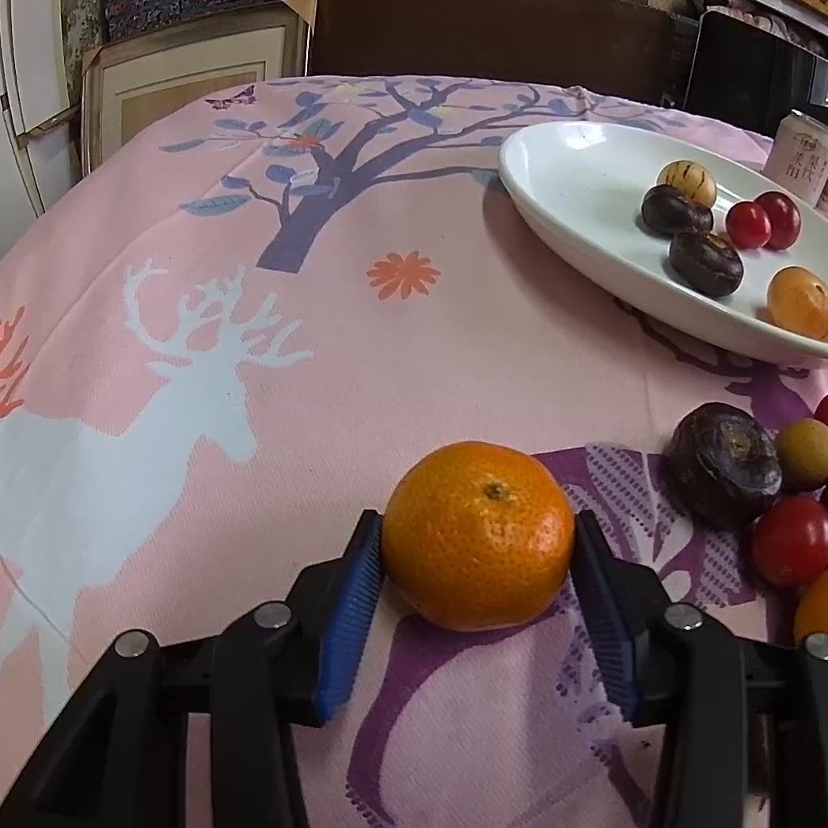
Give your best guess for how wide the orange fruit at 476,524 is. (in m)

0.043

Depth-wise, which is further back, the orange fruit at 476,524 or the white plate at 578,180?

white plate

